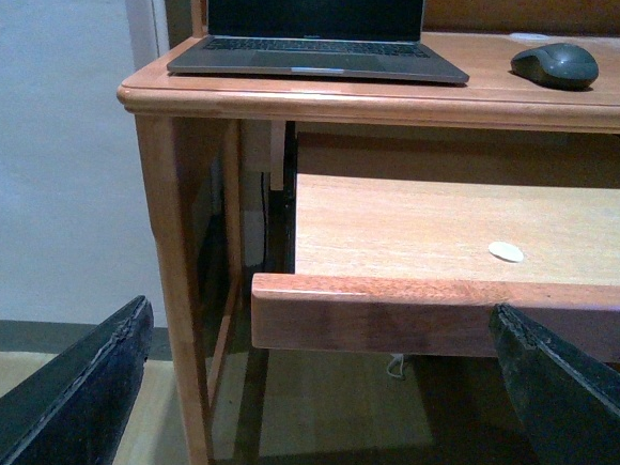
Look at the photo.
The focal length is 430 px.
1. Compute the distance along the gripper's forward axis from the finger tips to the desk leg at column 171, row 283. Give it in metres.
0.33 metres in the pointing direction.
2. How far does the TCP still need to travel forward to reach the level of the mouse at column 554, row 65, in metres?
Close to 0.35 metres.
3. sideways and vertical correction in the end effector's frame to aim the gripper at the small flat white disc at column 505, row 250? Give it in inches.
The gripper should go 6 inches right and 4 inches down.
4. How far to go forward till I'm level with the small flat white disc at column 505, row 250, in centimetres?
Looks like 19 centimetres.
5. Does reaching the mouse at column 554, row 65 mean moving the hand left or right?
Right for the mouse at column 554, row 65.
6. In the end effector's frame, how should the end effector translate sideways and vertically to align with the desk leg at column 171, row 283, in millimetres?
Aligning the claw with the desk leg at column 171, row 283 in gripper coordinates takes 141 millimetres left and 245 millimetres down.
